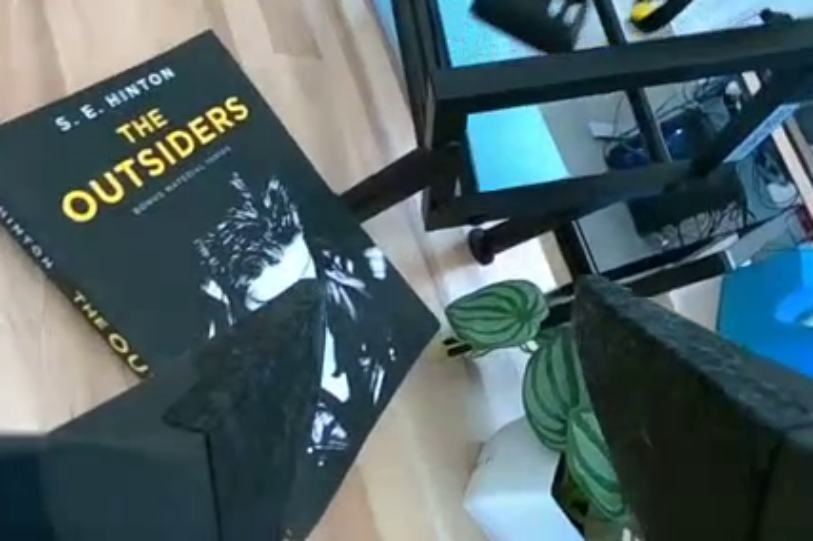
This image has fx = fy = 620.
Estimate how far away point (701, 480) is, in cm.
7.0
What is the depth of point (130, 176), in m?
0.269
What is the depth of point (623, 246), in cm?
271.9
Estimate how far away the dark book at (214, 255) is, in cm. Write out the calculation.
True span ≈ 20.9 cm
Opposite edges: (75, 94), (367, 433)
Apparent span = √((367 − 75)² + (433 − 94)²) = 447 px
Distance = focal length × true span ÷ apparent span = 620 × 20.9 ÷ 447 = 29.0 cm
